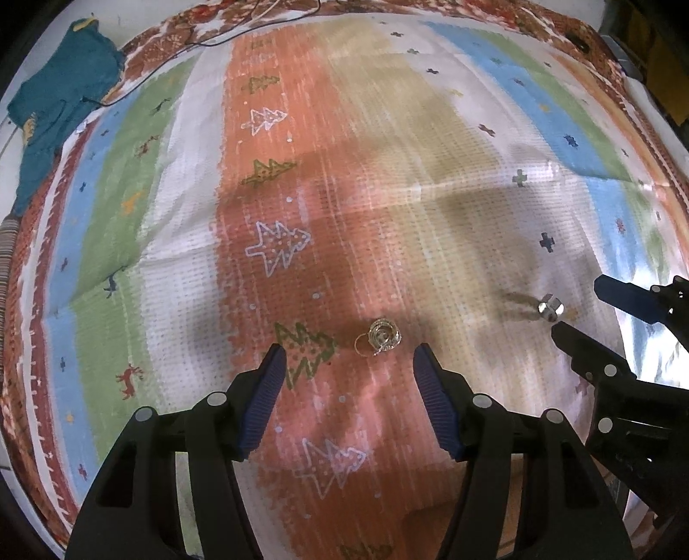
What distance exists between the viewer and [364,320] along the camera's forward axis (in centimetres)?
15.1

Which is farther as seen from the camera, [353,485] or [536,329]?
[536,329]

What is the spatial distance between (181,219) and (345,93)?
184 millimetres

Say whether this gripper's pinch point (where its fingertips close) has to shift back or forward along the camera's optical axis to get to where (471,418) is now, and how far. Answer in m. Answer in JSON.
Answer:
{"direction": "back", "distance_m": 0.063}

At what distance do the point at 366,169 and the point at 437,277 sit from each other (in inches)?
3.52

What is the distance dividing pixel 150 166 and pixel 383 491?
0.329m

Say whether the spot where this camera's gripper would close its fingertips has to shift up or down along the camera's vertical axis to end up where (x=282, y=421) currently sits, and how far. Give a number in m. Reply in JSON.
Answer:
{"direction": "down", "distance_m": 0.042}

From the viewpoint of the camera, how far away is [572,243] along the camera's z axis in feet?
0.514

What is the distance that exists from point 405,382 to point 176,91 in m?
0.416

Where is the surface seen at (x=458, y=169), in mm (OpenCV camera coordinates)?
(82, -86, 173)

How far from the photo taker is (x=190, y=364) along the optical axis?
13.8 centimetres

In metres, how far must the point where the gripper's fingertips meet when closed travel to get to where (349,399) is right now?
0.030

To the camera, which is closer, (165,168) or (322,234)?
(322,234)

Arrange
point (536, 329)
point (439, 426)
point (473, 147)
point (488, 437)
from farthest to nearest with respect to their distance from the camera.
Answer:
point (473, 147) → point (536, 329) → point (439, 426) → point (488, 437)

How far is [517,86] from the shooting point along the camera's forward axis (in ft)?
0.716

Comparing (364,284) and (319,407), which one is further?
(364,284)

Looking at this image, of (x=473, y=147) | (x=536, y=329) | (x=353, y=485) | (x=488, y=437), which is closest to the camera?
(x=488, y=437)

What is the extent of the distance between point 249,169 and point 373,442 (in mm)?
207

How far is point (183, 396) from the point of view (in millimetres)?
132

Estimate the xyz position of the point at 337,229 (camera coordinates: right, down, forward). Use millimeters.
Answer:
(-8, -34, 166)

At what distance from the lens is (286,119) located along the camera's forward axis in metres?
0.196

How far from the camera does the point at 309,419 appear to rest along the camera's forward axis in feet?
0.430

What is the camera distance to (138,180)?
184mm

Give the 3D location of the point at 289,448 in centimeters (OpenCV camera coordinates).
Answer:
(-3.3, 9.2, 12.4)

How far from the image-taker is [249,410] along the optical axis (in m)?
0.074

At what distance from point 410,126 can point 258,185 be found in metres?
0.132

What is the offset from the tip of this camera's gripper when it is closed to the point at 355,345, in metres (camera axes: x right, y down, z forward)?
(0.004, 0.000, 0.016)
